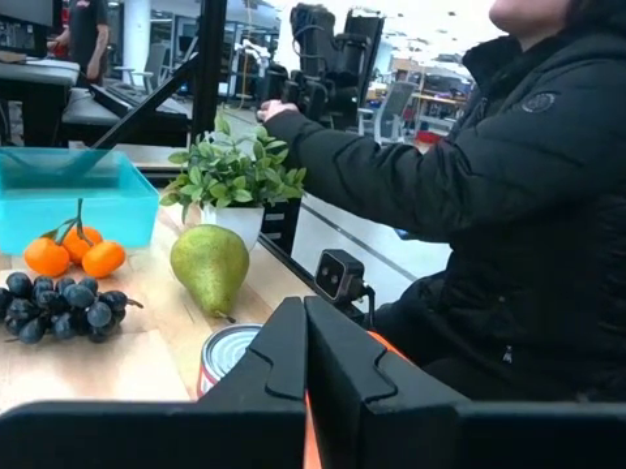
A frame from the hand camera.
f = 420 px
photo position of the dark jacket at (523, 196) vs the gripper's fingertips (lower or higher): Higher
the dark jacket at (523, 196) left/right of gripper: Right
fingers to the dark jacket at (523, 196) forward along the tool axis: 32.1 cm
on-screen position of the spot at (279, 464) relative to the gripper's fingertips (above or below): Below
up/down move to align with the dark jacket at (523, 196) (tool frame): Down by 5.0 cm
